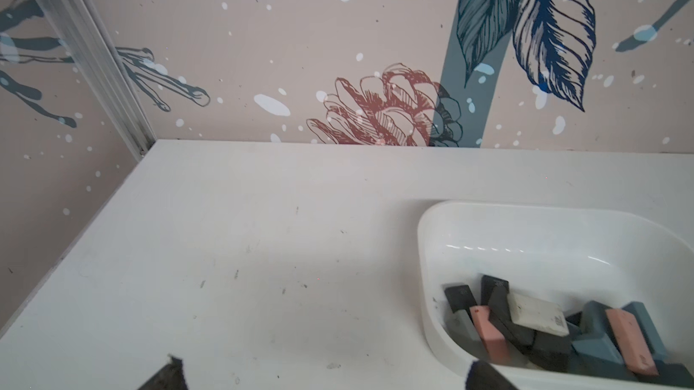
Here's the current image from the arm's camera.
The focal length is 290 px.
From this photo, how wide is the eraser at 556,329?
[a] 8.4cm
[b] 4.0cm
[c] 5.8cm
[d] 2.8cm
[d]
What's the end-to-end length of the eraser at 556,329?
[a] 9.3cm
[b] 4.9cm
[b]
I'd like the distance from the camera to the eraser at 556,329.
[a] 42.3cm
[b] 24.4cm
[b]
